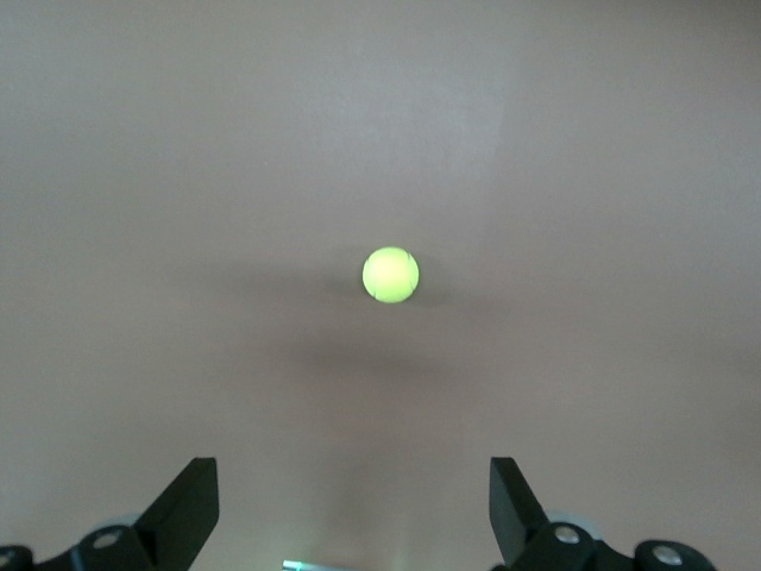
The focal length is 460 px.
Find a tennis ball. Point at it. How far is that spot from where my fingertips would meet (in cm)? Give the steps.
Where the fingertips would meet: pixel (355, 465), depth: about 16.4 cm
Tennis ball: pixel (389, 273), depth: about 51.2 cm
Forward = object depth - fingertip depth = 51.2 - 16.4 = 34.8 cm
Right of the fingertips: about 1.6 cm
Down from the fingertips: about -8.2 cm
Straight-line distance = sqrt(forward^2 + right^2 + down^2) = sqrt(34.8^2 + 1.6^2 + (-8.2)^2) = 35.8 cm
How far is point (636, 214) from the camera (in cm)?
54.2
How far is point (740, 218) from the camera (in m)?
0.541
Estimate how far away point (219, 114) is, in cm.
52.2
